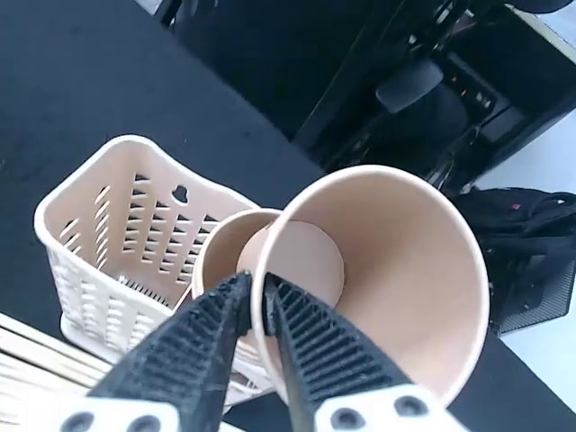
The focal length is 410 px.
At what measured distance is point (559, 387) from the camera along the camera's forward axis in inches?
35.08

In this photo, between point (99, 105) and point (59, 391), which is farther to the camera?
point (99, 105)

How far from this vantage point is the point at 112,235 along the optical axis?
287 millimetres

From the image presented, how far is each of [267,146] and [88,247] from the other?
226 mm

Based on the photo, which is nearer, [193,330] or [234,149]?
[193,330]

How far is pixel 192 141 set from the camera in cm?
40.6

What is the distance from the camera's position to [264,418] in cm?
31.6

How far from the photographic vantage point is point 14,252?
0.303 meters

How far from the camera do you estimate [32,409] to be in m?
0.265

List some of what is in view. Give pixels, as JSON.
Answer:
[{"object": "paper cup", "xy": [388, 269]}]

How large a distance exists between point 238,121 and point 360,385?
15.10 inches

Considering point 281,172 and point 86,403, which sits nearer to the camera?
point 86,403

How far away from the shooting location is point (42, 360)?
0.918ft

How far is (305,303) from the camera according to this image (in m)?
0.112

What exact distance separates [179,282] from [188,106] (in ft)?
0.616

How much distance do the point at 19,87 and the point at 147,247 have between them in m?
0.193

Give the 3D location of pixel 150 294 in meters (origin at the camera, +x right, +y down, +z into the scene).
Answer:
(-0.110, 0.071, 0.342)

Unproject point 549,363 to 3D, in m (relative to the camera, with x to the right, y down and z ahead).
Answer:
(0.594, 0.341, 0.910)
